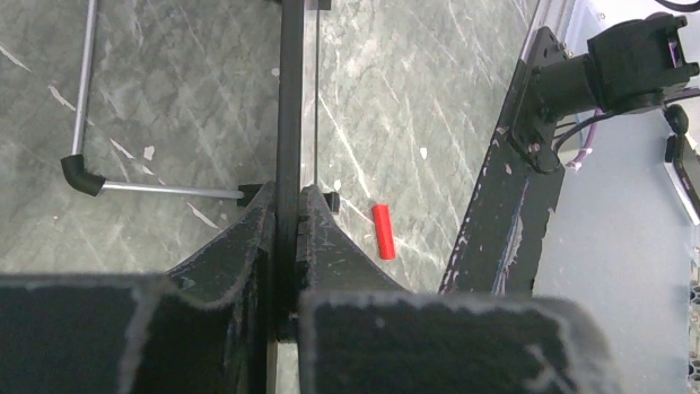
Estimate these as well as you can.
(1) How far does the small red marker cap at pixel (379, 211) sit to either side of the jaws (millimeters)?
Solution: 56 millimeters right.
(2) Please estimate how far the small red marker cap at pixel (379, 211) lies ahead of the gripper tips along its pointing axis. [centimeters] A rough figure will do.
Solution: Approximately 11 centimeters.
